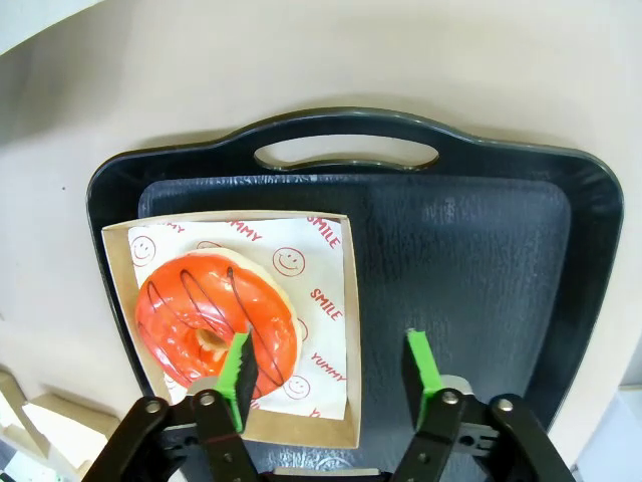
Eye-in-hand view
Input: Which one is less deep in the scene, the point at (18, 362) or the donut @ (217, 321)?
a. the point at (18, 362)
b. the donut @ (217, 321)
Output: b. the donut @ (217, 321)
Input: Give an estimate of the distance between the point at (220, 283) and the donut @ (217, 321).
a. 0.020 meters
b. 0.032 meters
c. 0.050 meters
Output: a. 0.020 meters
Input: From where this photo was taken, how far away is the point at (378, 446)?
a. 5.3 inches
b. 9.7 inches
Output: b. 9.7 inches
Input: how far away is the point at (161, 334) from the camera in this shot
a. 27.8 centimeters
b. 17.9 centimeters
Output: b. 17.9 centimeters
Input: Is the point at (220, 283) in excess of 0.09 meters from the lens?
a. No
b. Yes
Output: b. Yes
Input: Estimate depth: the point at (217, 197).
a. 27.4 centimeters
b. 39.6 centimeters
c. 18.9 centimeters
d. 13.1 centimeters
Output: c. 18.9 centimeters
